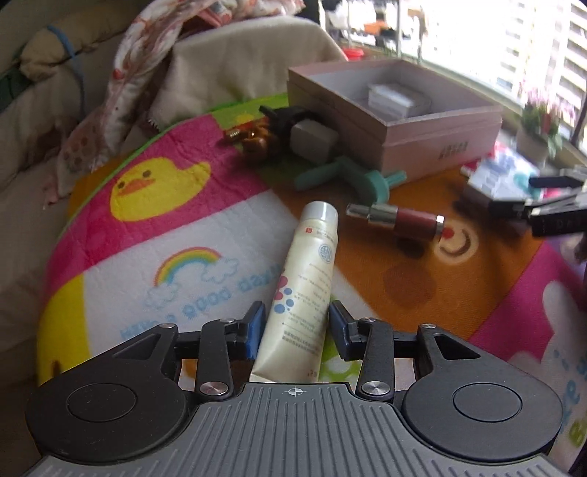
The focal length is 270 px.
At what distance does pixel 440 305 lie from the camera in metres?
0.162

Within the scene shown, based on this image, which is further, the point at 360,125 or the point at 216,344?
the point at 360,125

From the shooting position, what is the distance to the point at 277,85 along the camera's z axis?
412 mm

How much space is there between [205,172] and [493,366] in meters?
0.286

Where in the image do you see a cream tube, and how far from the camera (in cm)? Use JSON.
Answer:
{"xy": [305, 290], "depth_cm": 13.8}

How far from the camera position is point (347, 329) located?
0.105 m

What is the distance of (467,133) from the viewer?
0.738ft

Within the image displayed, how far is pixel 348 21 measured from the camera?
76.88 inches

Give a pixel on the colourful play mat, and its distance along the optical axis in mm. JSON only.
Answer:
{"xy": [165, 228], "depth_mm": 223}

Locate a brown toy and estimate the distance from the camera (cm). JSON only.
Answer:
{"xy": [257, 136], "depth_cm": 26.4}

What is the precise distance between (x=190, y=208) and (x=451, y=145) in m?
0.260

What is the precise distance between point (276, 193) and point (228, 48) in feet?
0.909

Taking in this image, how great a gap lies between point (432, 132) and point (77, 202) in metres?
0.425

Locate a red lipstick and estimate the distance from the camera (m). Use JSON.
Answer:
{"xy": [400, 217], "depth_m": 0.189}

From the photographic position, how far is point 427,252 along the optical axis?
19.0 centimetres

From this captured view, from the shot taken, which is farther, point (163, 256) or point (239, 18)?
point (239, 18)

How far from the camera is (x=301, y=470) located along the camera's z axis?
37 mm

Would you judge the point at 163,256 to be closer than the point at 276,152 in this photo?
Yes

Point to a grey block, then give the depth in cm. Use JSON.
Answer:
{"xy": [312, 139], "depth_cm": 24.5}

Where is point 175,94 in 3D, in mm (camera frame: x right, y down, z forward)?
(-170, -213, 326)

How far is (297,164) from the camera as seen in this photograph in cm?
26.8

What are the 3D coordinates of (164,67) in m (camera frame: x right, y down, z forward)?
(-0.206, -0.278, 0.335)
